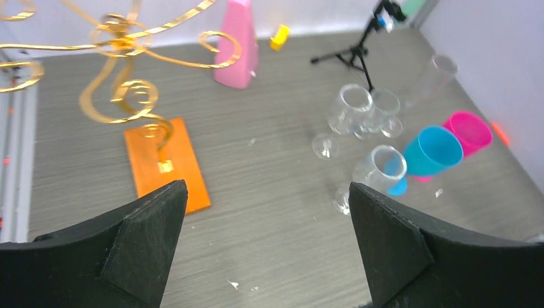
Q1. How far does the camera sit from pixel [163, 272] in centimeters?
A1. 11.8 centimetres.

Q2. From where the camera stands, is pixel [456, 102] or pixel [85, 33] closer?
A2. Pixel [85, 33].

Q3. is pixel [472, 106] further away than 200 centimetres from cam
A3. No.

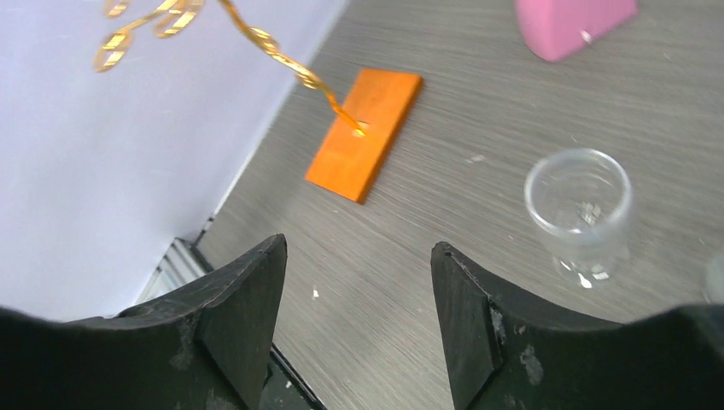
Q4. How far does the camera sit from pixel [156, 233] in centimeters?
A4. 75.6 centimetres.

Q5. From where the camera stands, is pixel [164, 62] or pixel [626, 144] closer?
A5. Pixel [626, 144].

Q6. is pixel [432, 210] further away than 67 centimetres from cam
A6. No.

